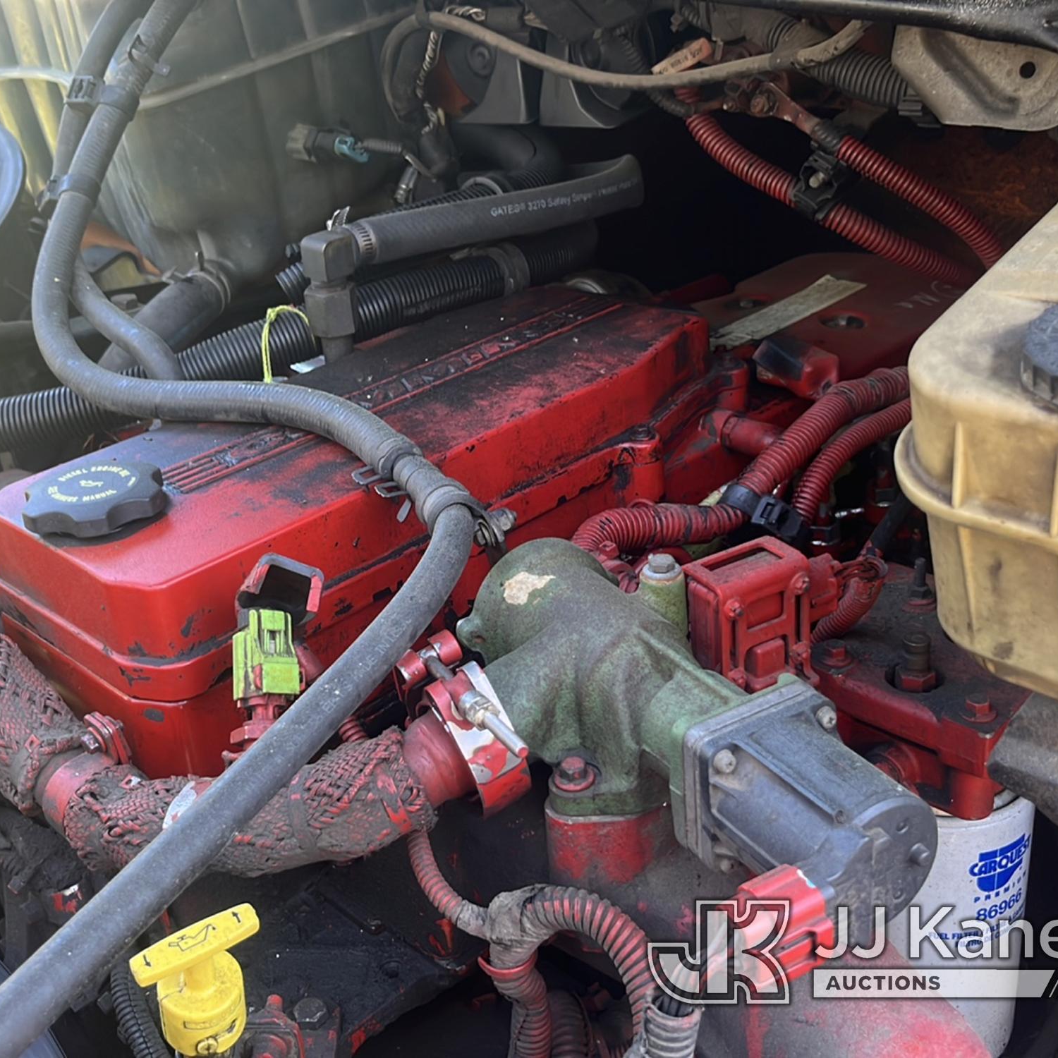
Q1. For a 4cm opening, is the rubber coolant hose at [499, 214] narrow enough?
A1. yes

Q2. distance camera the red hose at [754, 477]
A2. The red hose at [754, 477] sits about 126cm away.

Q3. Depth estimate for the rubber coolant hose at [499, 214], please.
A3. That's 139cm.

